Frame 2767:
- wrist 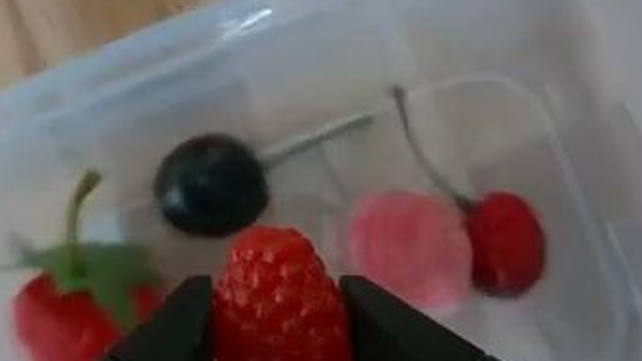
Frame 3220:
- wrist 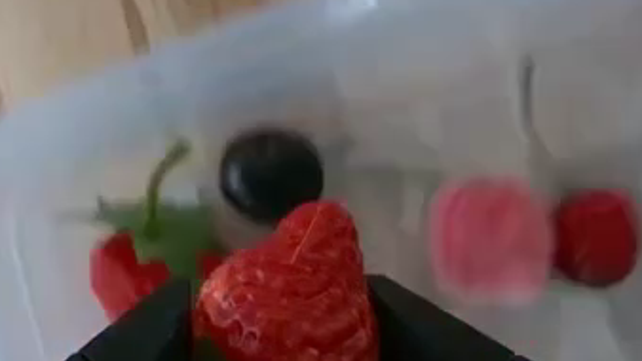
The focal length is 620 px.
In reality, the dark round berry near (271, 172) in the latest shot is 2.7 centimetres wide.
